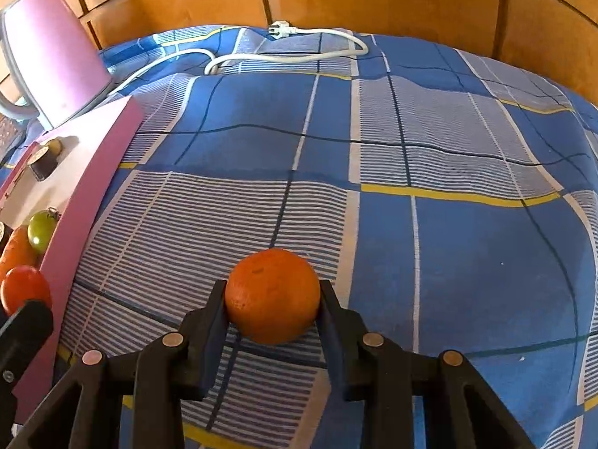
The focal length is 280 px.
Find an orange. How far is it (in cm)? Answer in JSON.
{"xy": [273, 288], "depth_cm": 9.6}
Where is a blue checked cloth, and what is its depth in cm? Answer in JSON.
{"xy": [460, 197], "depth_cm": 14.9}
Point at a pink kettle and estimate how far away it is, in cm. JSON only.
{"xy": [57, 71], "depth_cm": 26.4}
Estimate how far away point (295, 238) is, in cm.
15.0
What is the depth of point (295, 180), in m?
0.18
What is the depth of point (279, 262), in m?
0.10
